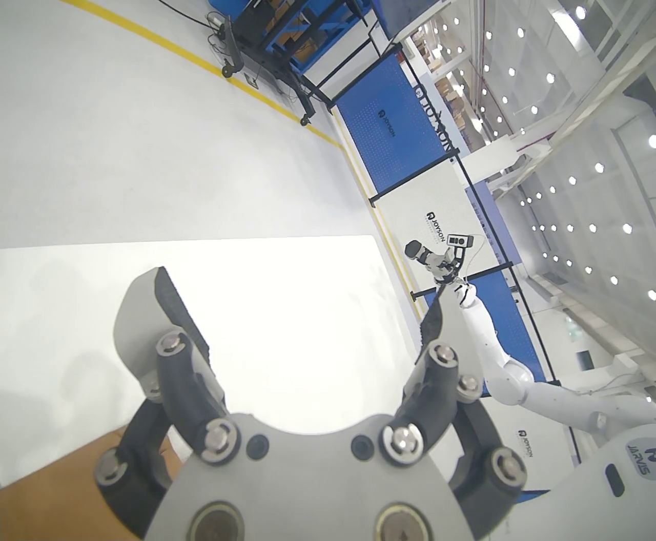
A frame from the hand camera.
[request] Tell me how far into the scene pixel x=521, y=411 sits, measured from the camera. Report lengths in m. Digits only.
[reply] 2.8
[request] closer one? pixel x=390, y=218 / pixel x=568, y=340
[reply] pixel x=390, y=218
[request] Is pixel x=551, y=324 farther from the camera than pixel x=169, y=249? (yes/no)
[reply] Yes
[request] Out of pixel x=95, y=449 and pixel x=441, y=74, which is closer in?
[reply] pixel x=95, y=449
